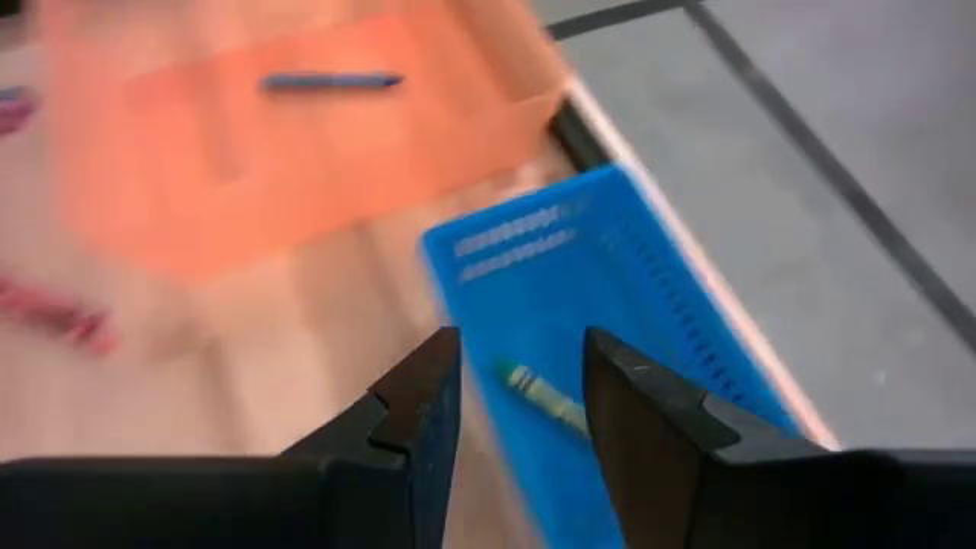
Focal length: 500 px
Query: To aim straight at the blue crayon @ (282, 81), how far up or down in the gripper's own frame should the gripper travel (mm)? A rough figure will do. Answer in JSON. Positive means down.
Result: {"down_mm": -58}
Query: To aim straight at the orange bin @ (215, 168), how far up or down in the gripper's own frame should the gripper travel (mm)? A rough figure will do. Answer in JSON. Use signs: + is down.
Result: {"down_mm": -8}
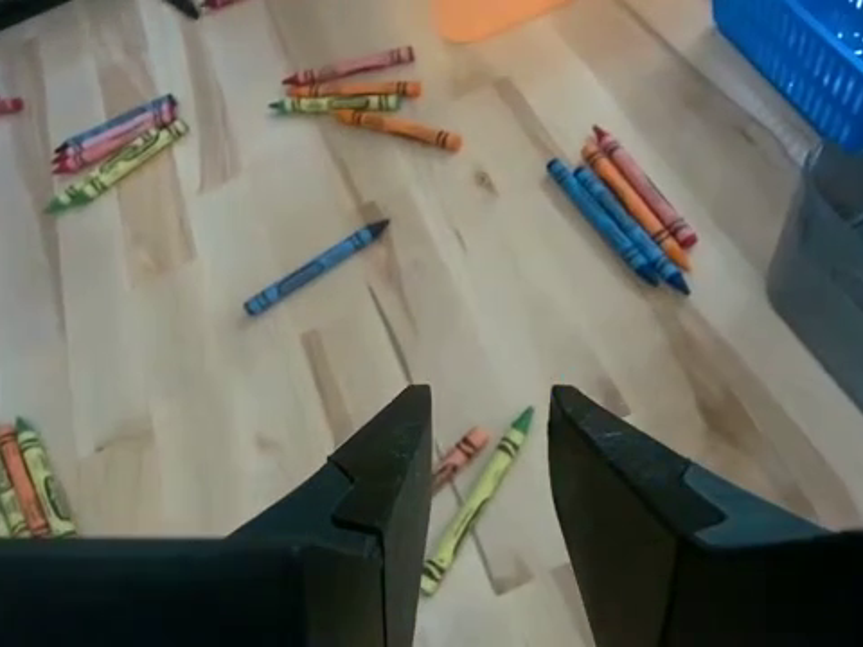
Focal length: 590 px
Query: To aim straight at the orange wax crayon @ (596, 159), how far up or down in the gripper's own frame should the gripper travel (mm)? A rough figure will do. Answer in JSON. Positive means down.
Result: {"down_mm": -26}
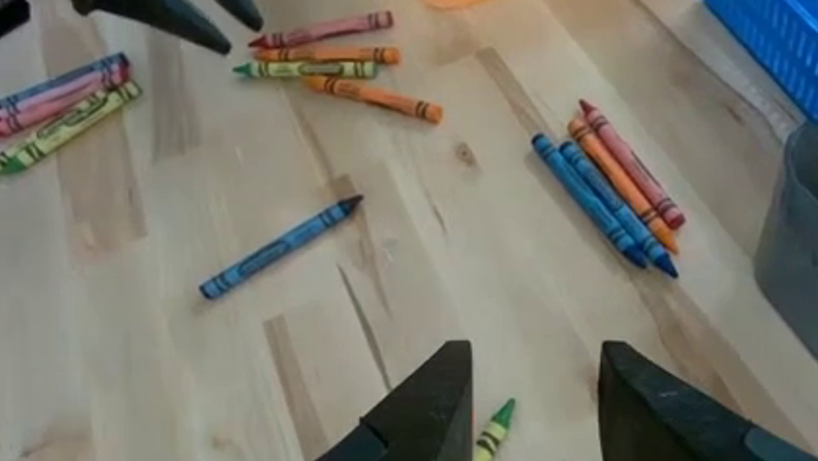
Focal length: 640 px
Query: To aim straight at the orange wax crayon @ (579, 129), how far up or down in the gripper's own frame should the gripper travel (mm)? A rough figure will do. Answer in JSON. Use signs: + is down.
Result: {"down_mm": -8}
